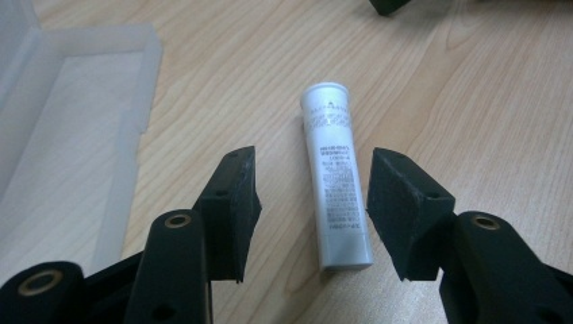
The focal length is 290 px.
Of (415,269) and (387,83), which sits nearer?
(415,269)

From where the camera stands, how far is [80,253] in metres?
0.135

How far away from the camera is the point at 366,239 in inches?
4.55

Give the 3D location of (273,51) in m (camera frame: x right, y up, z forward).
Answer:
(-0.009, 0.075, 0.199)

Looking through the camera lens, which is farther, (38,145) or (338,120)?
(38,145)

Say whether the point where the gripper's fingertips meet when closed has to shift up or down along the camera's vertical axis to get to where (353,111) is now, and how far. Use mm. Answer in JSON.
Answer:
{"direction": "up", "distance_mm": 37}

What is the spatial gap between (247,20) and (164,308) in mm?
213

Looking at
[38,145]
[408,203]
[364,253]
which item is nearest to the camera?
[408,203]

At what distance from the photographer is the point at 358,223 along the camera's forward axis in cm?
11.8

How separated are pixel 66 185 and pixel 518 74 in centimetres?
27.1

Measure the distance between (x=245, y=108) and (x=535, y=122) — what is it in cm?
16.7

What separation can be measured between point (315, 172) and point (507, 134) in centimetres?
11.6

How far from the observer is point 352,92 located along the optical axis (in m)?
0.180

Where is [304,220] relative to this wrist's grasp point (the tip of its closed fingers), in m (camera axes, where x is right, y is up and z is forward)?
(-0.001, -0.021, 0.027)

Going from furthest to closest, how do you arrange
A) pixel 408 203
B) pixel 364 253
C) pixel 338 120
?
pixel 338 120
pixel 364 253
pixel 408 203

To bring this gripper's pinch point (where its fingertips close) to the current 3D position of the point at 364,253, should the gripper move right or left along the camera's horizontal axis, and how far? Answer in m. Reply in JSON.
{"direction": "right", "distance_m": 0.020}

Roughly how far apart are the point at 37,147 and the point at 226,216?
0.156 m

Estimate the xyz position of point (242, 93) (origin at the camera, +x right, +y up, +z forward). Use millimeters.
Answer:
(-27, 42, 181)

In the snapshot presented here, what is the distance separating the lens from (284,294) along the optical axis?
12.5 cm

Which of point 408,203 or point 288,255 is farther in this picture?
point 288,255

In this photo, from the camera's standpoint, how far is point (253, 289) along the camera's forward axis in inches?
4.96

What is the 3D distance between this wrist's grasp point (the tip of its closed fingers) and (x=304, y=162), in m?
0.043

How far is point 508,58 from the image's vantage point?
0.624ft

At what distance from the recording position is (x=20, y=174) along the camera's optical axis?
0.513 ft

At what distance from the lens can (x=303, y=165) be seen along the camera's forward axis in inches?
6.12

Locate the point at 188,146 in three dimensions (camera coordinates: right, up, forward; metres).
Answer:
(-0.055, 0.009, 0.163)

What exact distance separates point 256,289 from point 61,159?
12.9 centimetres
